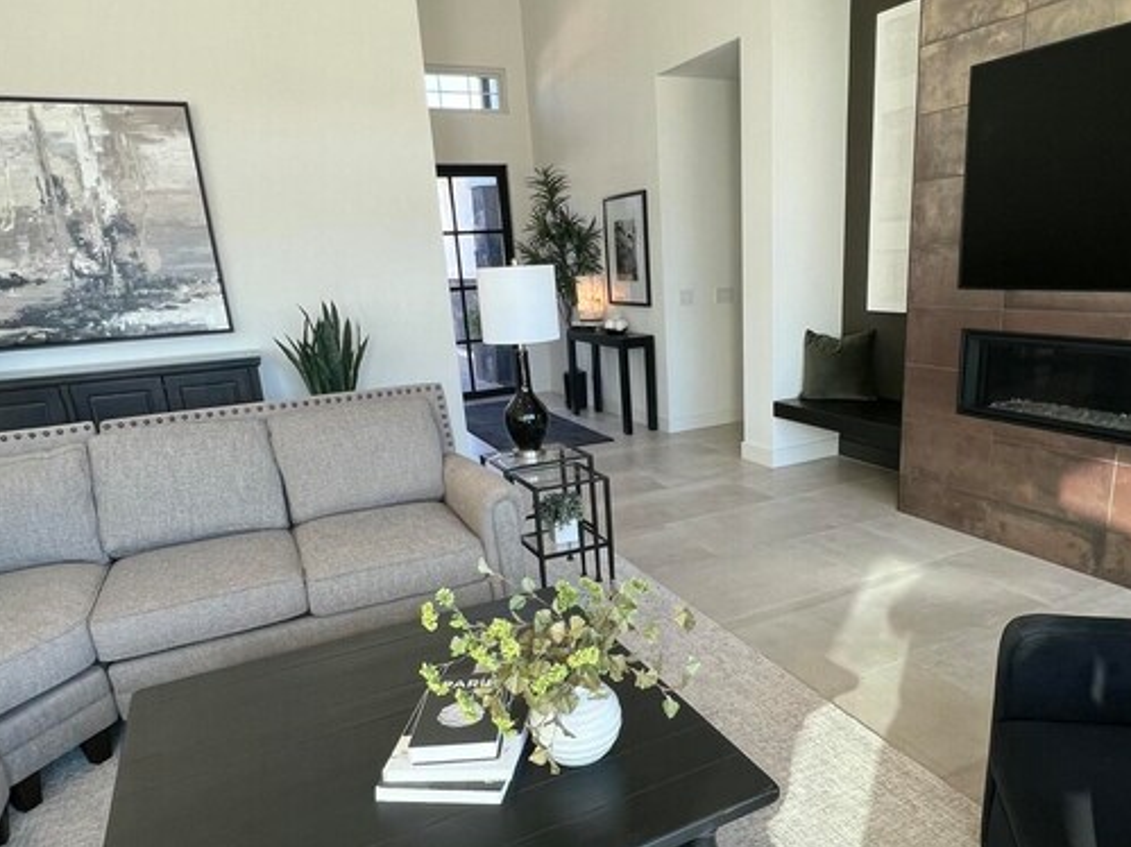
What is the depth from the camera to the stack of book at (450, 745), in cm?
141.2
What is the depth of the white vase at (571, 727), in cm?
143.8
